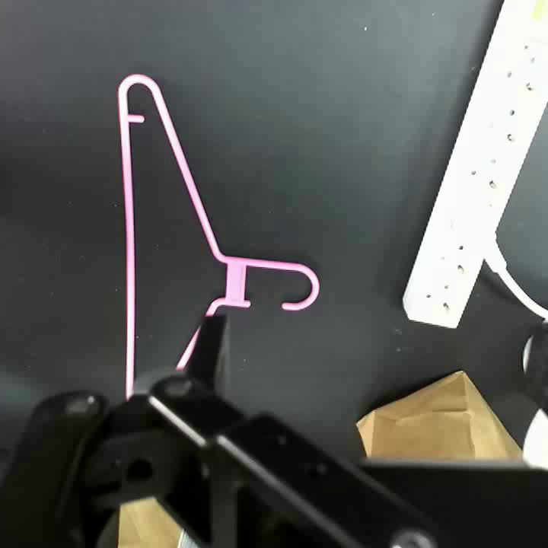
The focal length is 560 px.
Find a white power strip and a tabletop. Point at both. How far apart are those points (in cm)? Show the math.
White power strip: pixel (488, 160), depth ≈ 49.1 cm
Tabletop: pixel (324, 153), depth ≈ 51.8 cm
Difference in the image plane ≈ 14.2 cm
Depth difference = 51.8 - 49.1 = 2.7 cm
Distance = √(difference in the image plane² + depth difference²) = √(14.2² + 2.7²) = 14.5 cm
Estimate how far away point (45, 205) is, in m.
0.56
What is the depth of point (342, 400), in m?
0.65
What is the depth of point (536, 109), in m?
0.46
